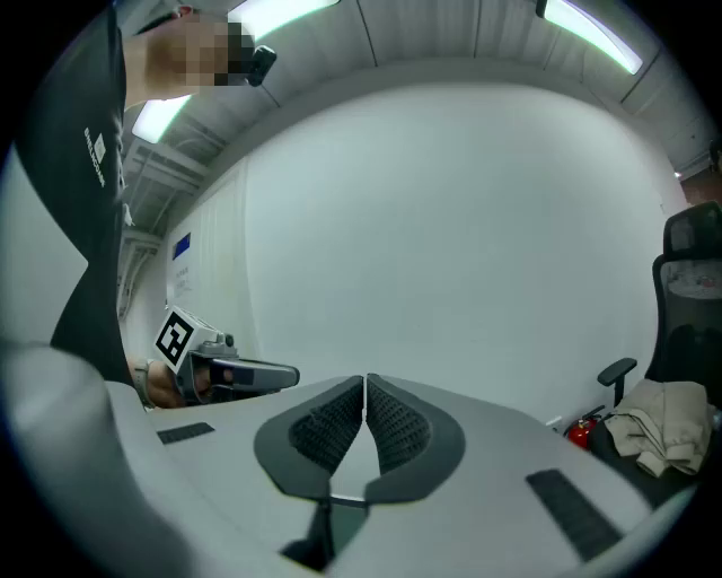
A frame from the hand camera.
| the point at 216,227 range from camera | 90.9 cm |
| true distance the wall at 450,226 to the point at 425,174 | 23.5 cm |
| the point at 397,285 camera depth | 59.7 cm |
